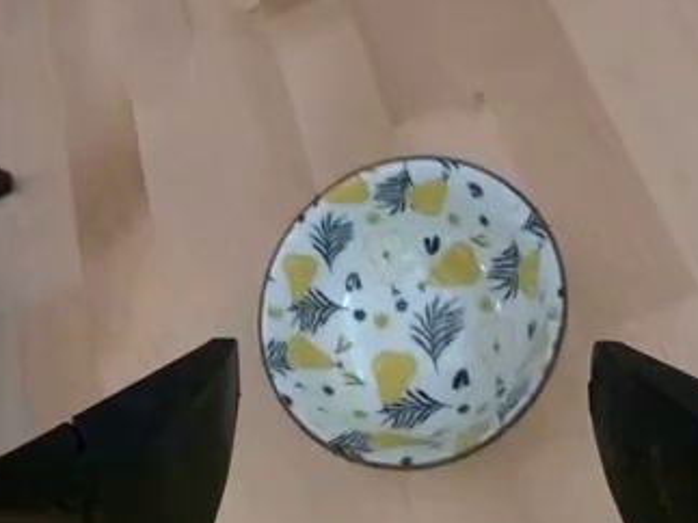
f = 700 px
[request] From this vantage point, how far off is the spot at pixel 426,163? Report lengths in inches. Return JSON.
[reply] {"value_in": 11.0}
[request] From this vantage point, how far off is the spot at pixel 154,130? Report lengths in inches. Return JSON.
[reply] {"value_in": 16.0}
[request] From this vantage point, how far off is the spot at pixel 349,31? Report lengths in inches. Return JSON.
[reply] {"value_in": 15.1}
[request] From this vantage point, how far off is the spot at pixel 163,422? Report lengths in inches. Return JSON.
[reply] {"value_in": 3.0}
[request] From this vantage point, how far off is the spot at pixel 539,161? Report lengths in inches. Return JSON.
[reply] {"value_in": 12.8}
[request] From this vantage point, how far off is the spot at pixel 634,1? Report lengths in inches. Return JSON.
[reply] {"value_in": 13.1}
